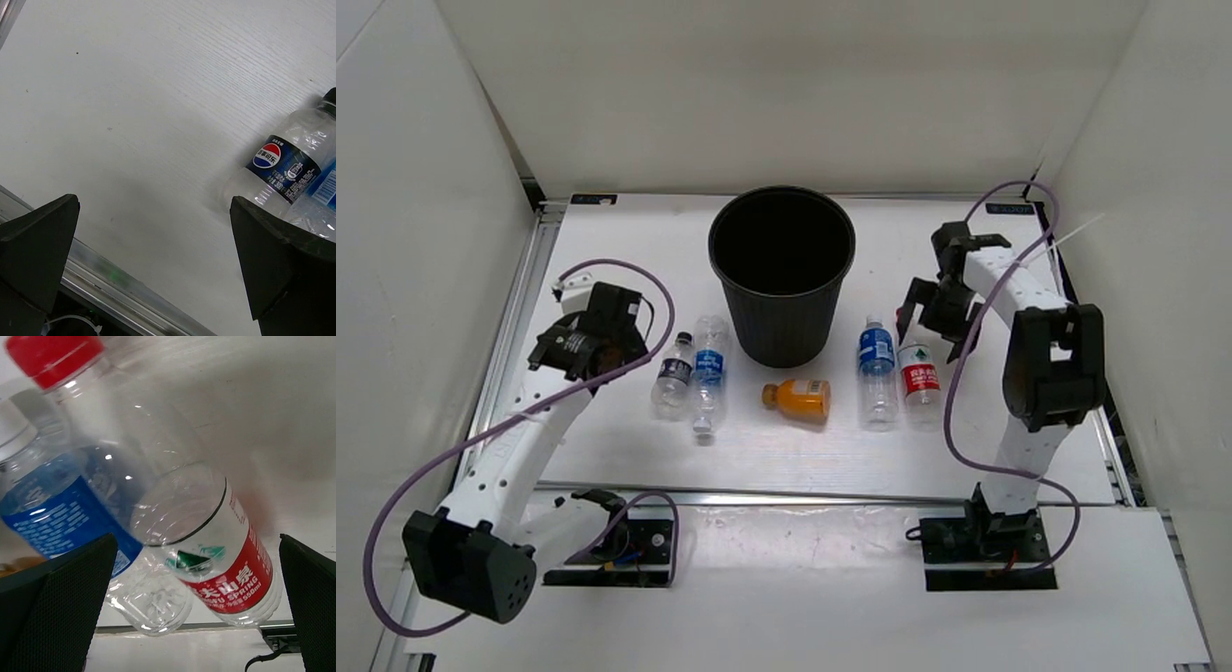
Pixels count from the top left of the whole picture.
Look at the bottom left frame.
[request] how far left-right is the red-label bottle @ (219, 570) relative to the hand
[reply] 13 mm to the right
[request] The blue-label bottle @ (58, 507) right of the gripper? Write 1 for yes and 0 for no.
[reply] 0
